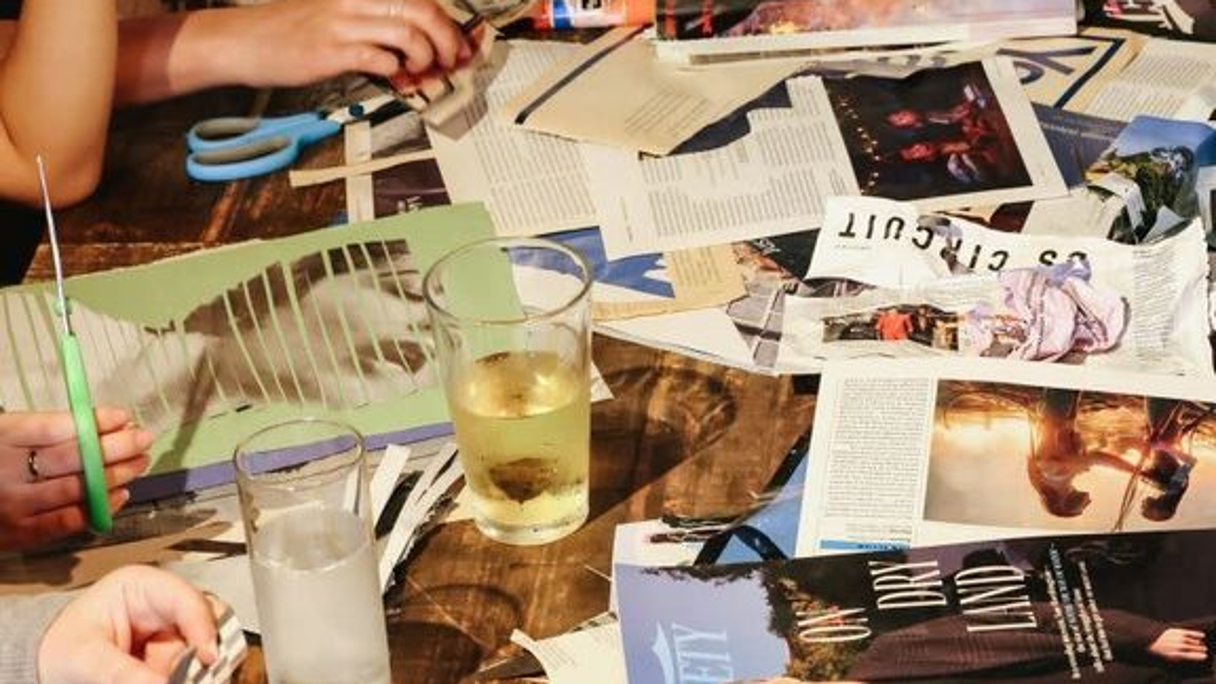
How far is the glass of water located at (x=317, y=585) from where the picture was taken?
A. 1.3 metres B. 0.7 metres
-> A.
